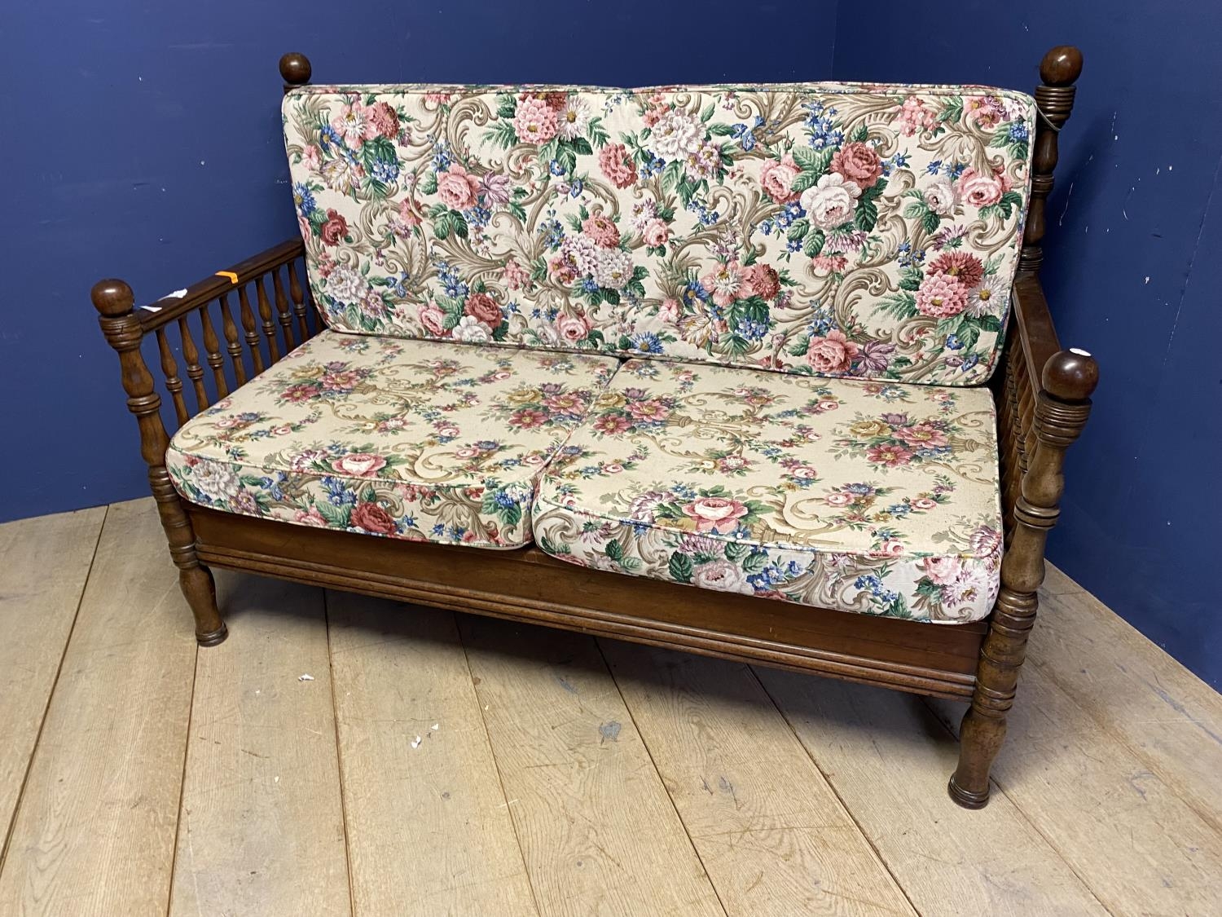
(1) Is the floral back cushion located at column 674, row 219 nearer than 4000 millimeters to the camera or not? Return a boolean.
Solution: true
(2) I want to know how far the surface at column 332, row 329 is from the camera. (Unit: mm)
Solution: 2352 millimeters
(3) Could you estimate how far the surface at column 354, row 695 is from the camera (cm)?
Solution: 202.0 centimeters
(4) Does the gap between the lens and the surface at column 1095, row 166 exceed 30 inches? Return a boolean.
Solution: true
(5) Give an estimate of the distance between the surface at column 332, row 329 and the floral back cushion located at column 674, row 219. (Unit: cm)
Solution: 68.6 centimeters
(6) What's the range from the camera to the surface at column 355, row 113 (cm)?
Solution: 217.1 centimeters
